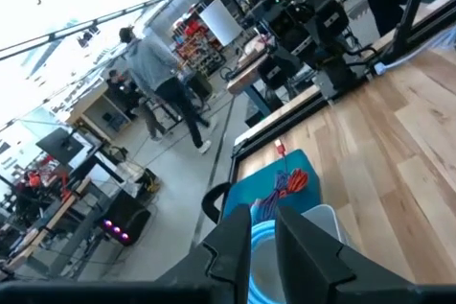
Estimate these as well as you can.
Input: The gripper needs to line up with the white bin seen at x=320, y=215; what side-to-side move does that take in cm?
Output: right 9.9
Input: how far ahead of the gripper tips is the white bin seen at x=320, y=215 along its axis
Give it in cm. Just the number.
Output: 28.2
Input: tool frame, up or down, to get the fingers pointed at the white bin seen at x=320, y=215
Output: down
